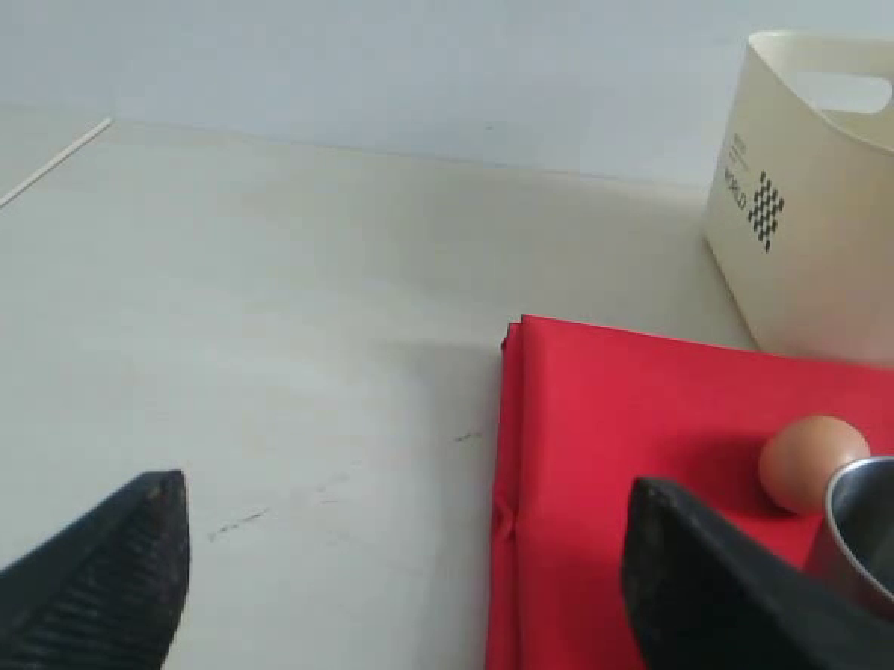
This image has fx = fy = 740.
Measured left/right from the fingertips, the cup at (869,539) sits 0.157 m right.
Measured along the approach axis, the fingertips are short of the red cloth at (603,406) by 0.226 m.
To face the cup at (869,539) head-on, the arm should shift in its camera frame down.
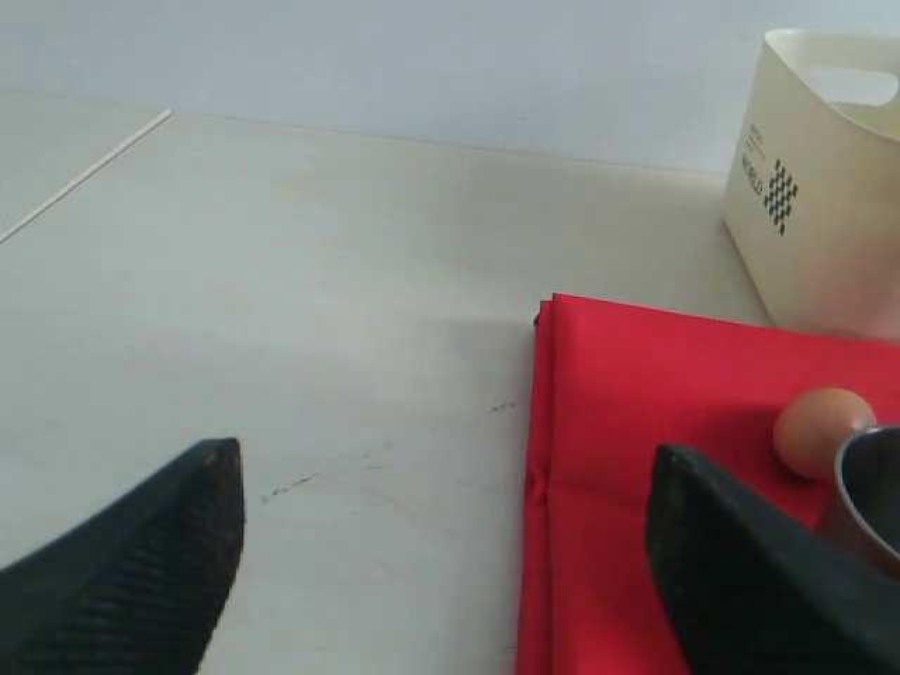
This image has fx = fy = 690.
Measured left/right from the fingertips, the red cloth at (629,378) sits 0.093 m right.
Measured along the approach axis, the fingertips are short of the red cloth at (629,378) by 0.226 m.
